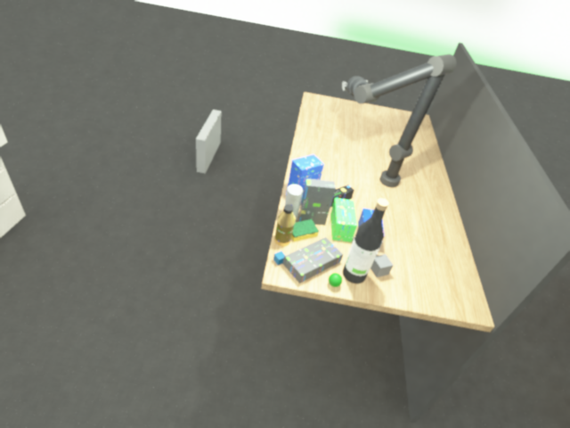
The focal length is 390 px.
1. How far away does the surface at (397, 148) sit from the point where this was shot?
The camera sees the surface at (397, 148) at a depth of 1.48 metres.
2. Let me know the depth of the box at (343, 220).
The estimated depth of the box at (343, 220) from the camera is 1.28 metres.
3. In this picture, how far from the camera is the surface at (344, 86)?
From where the picture was taken, the surface at (344, 86) is about 1.54 metres away.
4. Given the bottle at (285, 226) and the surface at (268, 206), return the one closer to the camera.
Between the bottle at (285, 226) and the surface at (268, 206), the one closer to the camera is the bottle at (285, 226).
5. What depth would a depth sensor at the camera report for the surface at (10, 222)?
The surface at (10, 222) appears at a camera distance of 2.05 metres.
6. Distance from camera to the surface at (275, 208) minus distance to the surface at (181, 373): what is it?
From the viewpoint, the surface at (275, 208) is farther than the surface at (181, 373) by approximately 0.85 metres.
